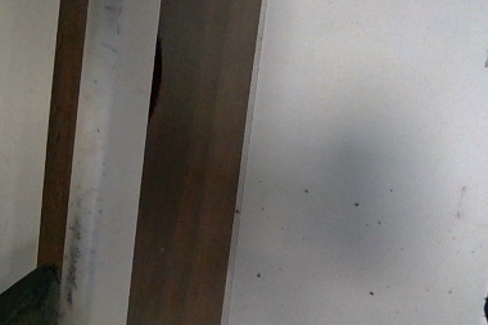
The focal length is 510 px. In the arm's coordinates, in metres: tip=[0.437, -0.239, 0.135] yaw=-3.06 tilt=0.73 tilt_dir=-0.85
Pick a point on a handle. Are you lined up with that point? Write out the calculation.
Handle: pixel (120, 132)
Where the gripper would land if lowered vertically: (389, 246)
Error right in the image ≈ -0.023 m
Error up in the image ≈ 0.028 m
Image right, in the arm's axes = (cos(yaw), sin(yaw)) = (cos(-3.06), sin(-3.06)) = (-0.997, -0.082)
Image up, in the arm's axes = (-sin(yaw), cos(yaw)) = (0.082, -0.997)
Move = error right · image right + error up · image up = -0.023 · (-0.997, -0.082) + 0.028 · (0.082, -0.997) = (0.025, -0.026) m
Target = tip + move = (0.437, -0.239) + (0.025, -0.026) = (0.462, -0.265) m
Distance to move = √(0.025² + (-0.026)²) = 0.036 m
Lined up (within 0.02 m)? 0.036 ≥ 0.02, so no
